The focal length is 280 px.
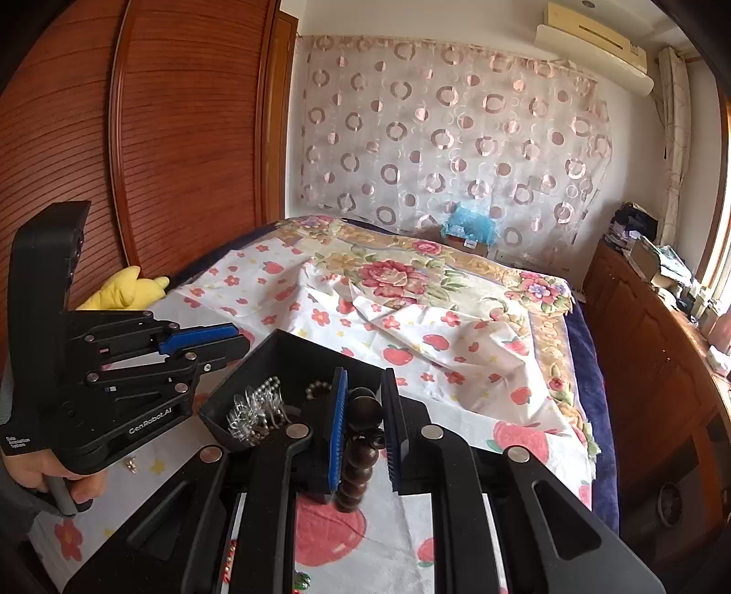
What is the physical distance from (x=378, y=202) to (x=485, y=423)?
195.1 cm

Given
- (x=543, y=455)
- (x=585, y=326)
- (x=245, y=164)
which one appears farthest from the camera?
(x=245, y=164)

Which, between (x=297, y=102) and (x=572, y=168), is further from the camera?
(x=297, y=102)

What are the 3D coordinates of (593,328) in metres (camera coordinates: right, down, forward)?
(1.499, 0.134, 1.394)

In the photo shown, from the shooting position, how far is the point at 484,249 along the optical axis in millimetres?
1693

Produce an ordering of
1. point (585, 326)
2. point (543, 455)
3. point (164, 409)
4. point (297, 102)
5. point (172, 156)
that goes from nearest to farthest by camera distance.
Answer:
point (164, 409), point (543, 455), point (172, 156), point (585, 326), point (297, 102)

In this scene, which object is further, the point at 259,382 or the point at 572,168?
the point at 572,168

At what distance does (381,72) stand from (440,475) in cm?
217.1

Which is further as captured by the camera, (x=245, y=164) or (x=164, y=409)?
(x=245, y=164)

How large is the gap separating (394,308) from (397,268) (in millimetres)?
284

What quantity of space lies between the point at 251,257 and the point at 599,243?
2.17 m

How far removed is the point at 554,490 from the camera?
0.161 feet

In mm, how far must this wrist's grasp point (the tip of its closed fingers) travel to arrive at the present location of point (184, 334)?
122

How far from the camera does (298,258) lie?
107.8cm

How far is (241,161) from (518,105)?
1.68 metres

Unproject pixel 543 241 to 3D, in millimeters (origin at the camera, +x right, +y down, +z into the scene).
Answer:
(1247, -460, 1642)

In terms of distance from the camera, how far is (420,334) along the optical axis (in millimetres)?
808

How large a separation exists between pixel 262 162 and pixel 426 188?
115.2 centimetres

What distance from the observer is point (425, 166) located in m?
1.74

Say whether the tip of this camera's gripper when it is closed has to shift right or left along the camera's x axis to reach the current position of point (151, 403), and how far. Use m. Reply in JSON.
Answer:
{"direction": "left", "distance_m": 0.101}

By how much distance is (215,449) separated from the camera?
6.6 cm

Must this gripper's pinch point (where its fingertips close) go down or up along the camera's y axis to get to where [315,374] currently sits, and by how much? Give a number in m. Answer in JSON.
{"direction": "down", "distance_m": 0.034}

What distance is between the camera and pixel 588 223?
143.5cm

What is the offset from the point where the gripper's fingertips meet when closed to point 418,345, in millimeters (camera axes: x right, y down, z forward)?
(146, 67, 627)

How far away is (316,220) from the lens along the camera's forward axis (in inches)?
54.56

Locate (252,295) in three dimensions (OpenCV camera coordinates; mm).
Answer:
(-341, -37, 814)

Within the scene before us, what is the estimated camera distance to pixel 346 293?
36.06 inches
